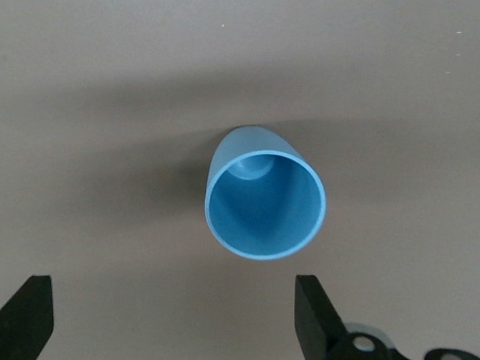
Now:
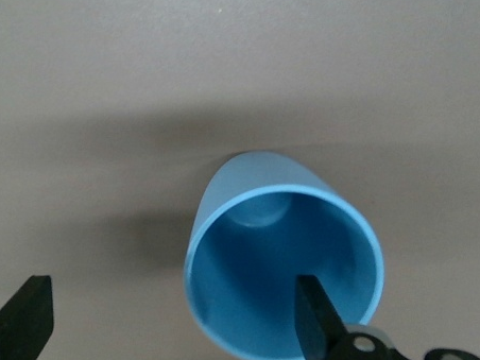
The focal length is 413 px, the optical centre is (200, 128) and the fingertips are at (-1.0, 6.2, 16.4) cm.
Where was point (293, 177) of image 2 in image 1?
[274, 145]
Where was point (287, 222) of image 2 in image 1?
[271, 175]
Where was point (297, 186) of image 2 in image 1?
[278, 151]
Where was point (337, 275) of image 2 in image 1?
[299, 209]
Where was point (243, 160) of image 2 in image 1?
[238, 133]
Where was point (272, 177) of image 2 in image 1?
[259, 145]
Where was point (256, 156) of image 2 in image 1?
[247, 130]
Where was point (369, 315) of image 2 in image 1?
[313, 233]
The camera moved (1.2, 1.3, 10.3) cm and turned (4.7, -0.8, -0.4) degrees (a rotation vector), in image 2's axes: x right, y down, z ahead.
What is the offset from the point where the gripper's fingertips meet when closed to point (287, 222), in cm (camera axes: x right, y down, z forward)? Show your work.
Match in image 1: (271, 175)
Lens distortion: small
With the camera's turn undone = (271, 175) rotated by (-4.7, 0.8, 0.4) degrees = (277, 210)
Shift in y = 210 - 222 = -12 px
Pixels from centre = 210 - 128 = 82 px
Depth = (focal length * move down - pixels from centre * move ahead) / shift = (413 * 1.3 - 82 * 10.3) / (-12) = (536.9 - 844.6) / (-12) = -307.7 / (-12) = 25.6 cm
Right of the camera = (x - centre x) * depth / focal length = (287 - 200) * 25.6 / 413 = 5.4 cm
Down from the camera = (y - centre y) * depth / focal length = (222 - 128) * 25.6 / 413 = 5.8 cm
From the fingertips = (right, down, depth) - fingertips = (5.4, 5.8, 25.6) - (-1.0, 6.2, 16.4) = (6.4, -0.4, 9.2) cm
Between the fingers? no
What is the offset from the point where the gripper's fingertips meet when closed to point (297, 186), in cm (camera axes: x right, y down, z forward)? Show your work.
Match in image 1: (278, 151)
Lens distortion: small, but the point shifts too little to triangulate reliably
Estimated depth: about 16.3 cm
Right of the camera = (x - centre x) * depth / focal length = (297 - 200) * 16.3 / 413 = 3.8 cm
Down from the camera = (y - centre y) * depth / focal length = (186 - 128) * 16.3 / 413 = 2.3 cm
From the fingertips = (right, down, depth) - fingertips = (3.8, 2.3, 16.3) - (-1.0, 6.2, 16.4) = (4.8, -3.9, -0.1) cm
Between the fingers? no
